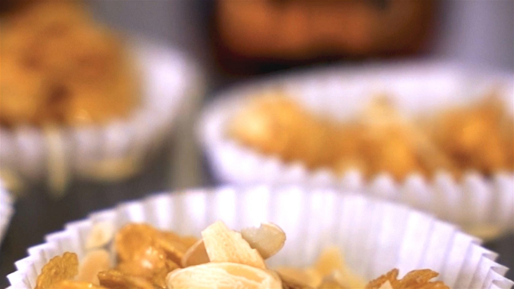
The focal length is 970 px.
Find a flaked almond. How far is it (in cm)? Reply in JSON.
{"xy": [229, 246], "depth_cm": 14.1}
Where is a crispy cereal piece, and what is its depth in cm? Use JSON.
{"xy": [408, 281], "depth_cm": 14.0}
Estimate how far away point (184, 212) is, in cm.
17.1
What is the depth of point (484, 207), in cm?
19.0
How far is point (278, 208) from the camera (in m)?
0.17
